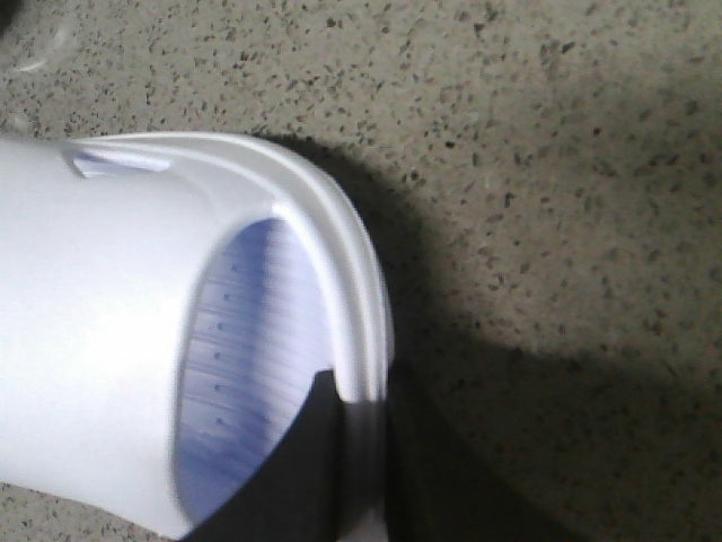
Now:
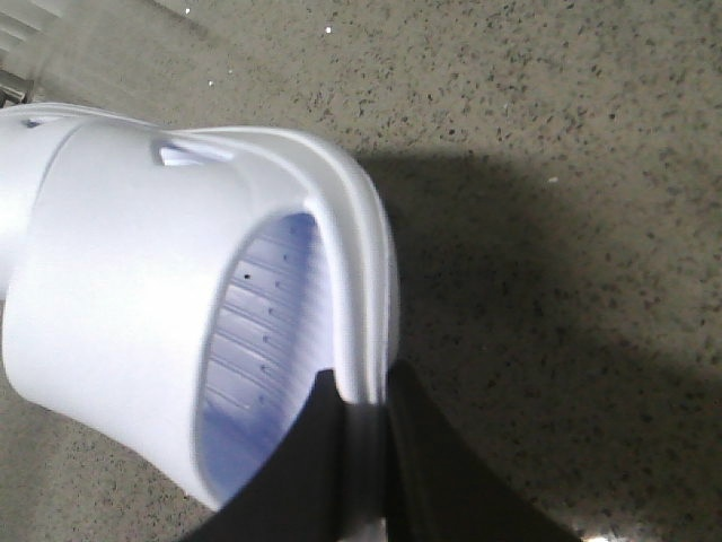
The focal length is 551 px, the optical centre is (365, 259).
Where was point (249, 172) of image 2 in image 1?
moved
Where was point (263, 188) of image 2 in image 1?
moved
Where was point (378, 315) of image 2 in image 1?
moved
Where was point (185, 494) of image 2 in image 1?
out of view
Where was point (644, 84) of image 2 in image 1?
out of view
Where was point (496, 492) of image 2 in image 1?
on the gripper
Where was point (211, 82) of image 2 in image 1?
out of view
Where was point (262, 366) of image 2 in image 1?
moved
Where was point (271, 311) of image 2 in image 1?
moved
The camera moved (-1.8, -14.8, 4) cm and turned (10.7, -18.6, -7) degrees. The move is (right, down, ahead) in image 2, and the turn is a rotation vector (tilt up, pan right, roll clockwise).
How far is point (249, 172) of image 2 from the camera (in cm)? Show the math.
Same point in image 1: it moved, so can't triangulate
Depth by eye: about 13.4 cm
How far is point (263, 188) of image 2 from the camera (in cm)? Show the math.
Same point in image 1: it moved, so can't triangulate
Depth by eye: about 12.9 cm
